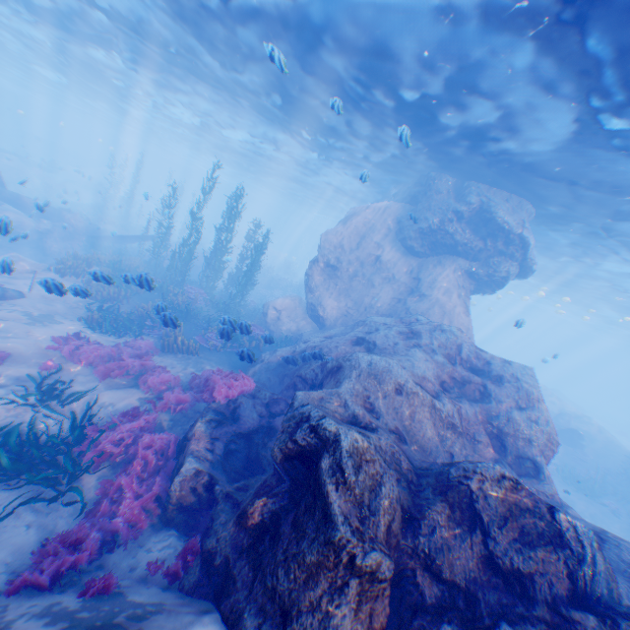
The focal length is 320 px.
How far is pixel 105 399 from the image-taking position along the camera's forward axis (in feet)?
29.1

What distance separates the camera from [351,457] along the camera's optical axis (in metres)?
4.31

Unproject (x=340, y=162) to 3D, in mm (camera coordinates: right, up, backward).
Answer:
(1795, 10878, -22531)

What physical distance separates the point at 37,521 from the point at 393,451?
6452 millimetres

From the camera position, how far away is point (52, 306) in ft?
43.4

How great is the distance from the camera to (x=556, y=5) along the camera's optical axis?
6.57 meters

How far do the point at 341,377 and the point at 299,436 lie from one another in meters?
3.22

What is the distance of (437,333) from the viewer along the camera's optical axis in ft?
37.5

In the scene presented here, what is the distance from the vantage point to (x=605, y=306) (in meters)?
32.9

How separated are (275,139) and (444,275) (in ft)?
53.1

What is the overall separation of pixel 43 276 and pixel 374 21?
17135mm

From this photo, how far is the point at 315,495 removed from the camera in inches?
168

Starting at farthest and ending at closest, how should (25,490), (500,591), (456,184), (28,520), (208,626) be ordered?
(456,184) → (25,490) → (28,520) → (500,591) → (208,626)

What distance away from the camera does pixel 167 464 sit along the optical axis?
6867mm

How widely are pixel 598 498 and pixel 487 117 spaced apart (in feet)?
73.8

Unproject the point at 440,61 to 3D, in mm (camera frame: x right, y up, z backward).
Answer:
(3732, 7538, -9367)

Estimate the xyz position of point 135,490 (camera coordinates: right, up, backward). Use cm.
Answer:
(-368, -360, -645)

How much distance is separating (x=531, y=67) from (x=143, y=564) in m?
14.0

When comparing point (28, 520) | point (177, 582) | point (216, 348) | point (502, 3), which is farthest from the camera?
point (216, 348)

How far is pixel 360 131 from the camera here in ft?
53.1

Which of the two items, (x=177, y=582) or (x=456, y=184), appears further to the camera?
(x=456, y=184)

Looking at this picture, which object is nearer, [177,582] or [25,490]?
[177,582]

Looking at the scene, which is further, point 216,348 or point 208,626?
point 216,348
